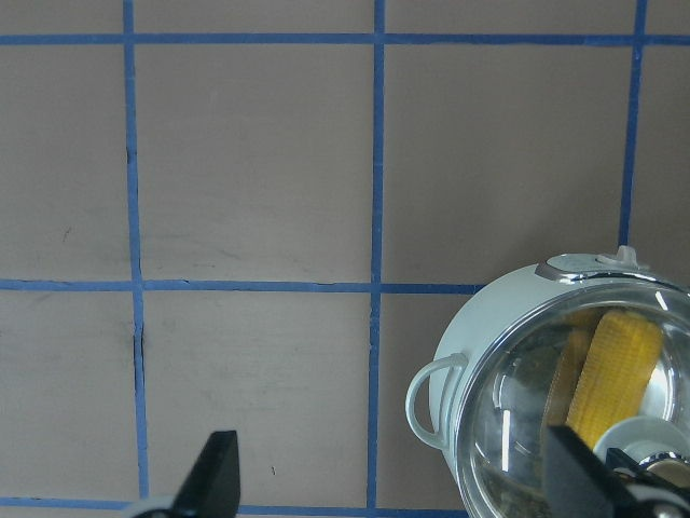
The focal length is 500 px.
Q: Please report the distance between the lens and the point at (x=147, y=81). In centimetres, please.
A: 48 centimetres.
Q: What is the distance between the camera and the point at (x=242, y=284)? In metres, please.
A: Maybe 0.50 metres.
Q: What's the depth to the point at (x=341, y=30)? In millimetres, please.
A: Around 470 millimetres.
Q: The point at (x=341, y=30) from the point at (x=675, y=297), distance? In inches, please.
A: About 14 inches apart.
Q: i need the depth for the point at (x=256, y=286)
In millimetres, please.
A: 498 millimetres, roughly.
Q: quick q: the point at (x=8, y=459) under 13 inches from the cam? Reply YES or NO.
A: NO
